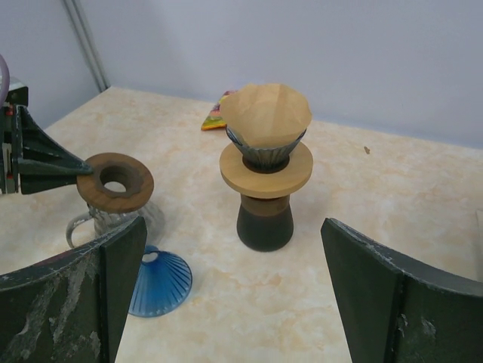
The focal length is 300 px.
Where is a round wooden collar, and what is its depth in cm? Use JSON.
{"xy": [113, 166], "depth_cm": 41.1}
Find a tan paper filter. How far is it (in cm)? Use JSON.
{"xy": [269, 115], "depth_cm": 32.9}
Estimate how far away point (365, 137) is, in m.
0.647
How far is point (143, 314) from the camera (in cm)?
37.8
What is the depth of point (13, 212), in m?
0.537
